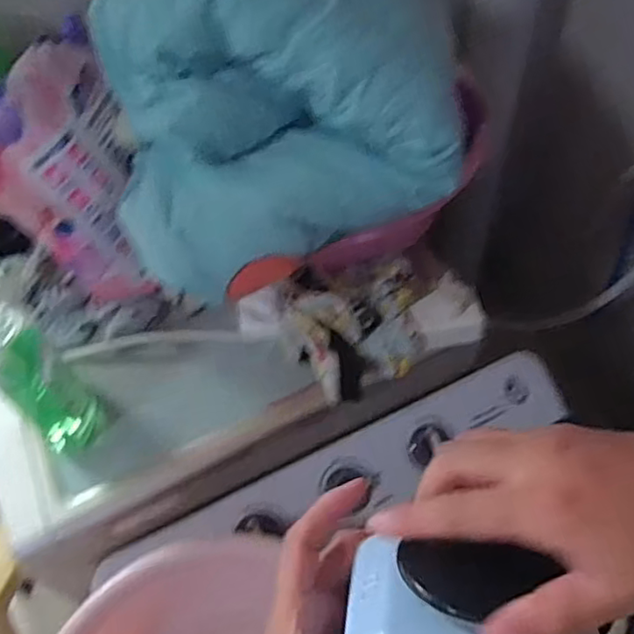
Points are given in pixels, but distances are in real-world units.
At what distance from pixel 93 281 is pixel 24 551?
0.280 meters

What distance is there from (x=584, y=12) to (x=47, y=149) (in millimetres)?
867

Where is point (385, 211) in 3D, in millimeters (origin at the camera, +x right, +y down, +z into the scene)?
(64, -98, 573)

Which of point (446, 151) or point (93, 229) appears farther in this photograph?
point (93, 229)

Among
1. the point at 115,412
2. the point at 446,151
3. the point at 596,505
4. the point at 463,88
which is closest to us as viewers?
the point at 596,505

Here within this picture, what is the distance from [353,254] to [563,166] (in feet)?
2.204

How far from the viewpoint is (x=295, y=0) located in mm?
486

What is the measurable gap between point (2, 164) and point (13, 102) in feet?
0.206

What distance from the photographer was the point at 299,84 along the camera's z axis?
520mm

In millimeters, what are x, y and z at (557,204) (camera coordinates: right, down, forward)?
(476, -223, 1215)

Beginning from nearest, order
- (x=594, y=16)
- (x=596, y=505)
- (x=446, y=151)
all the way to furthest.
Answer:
(x=596, y=505) → (x=446, y=151) → (x=594, y=16)

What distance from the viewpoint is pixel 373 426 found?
29.80 inches

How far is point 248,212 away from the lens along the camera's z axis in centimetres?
54.6

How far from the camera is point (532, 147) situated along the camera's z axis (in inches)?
46.65

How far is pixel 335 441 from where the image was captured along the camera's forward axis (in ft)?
2.476

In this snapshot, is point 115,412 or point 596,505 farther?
point 115,412

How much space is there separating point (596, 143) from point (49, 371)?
3.203 feet

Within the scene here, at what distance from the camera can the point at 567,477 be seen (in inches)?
9.82

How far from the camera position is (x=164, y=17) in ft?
1.635

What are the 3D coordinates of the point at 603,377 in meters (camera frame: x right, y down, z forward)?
(0.595, 0.126, 1.285)

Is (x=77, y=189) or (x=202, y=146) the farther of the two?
(x=77, y=189)

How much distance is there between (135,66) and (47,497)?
421 millimetres

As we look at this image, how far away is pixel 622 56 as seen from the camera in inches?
38.65
